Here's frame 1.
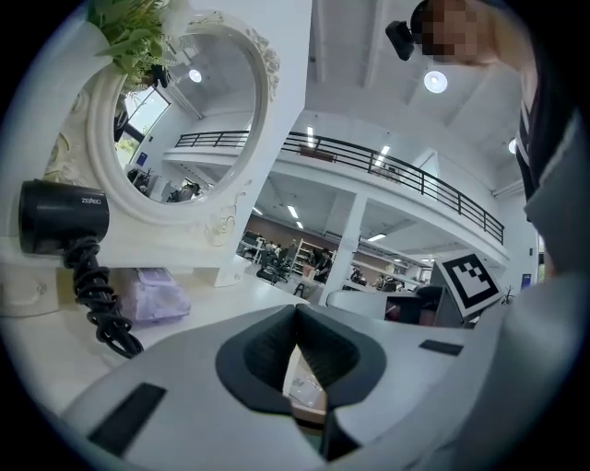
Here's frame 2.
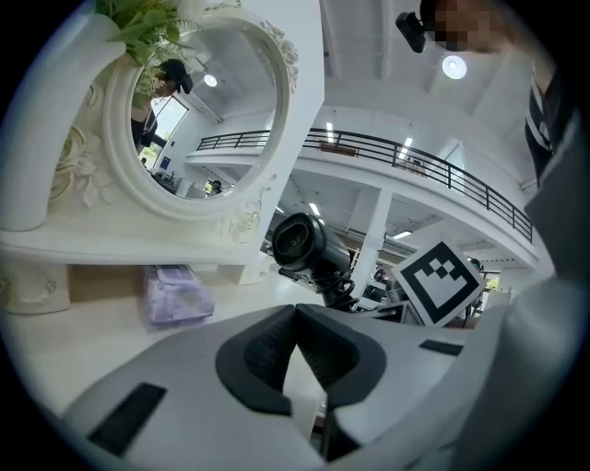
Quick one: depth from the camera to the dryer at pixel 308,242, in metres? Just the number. 0.15
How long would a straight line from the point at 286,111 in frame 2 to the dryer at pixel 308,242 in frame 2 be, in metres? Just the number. 0.56
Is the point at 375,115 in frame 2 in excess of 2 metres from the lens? Yep.
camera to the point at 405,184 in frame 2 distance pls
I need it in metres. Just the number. 2.01
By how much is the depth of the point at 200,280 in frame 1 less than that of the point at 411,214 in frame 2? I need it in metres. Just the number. 2.32
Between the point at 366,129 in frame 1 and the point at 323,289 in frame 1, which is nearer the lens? point at 323,289 in frame 1
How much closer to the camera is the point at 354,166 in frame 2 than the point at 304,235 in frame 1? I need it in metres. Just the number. 3.30
